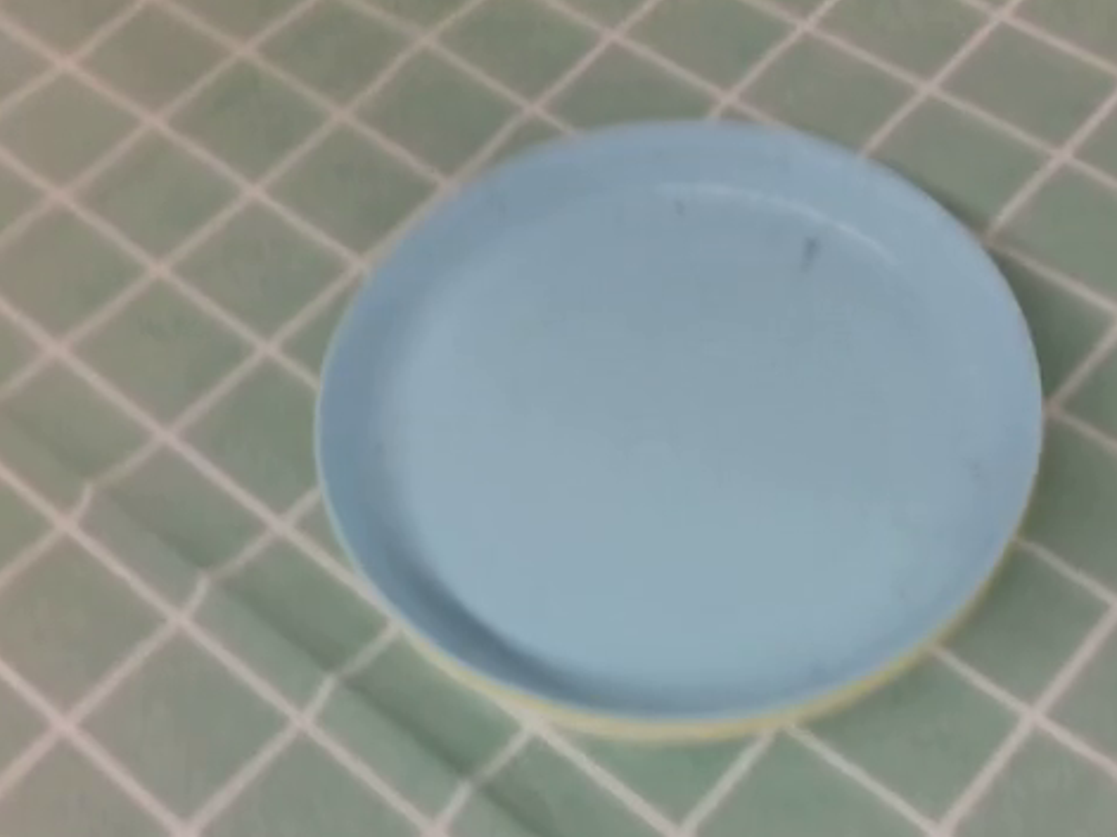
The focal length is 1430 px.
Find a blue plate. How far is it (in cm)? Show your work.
Pixel: (684, 413)
Edge pixels: (316, 431), (1042, 431)
Size in pixels = 1042 - 316 = 726 px
Real size ≈ 19.1 cm
Distance = focal length · real size / size in pixels = 1430 · 19.1 / 726 = 37.6 cm
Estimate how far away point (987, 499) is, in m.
0.368
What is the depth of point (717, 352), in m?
0.405
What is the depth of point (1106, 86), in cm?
44.6
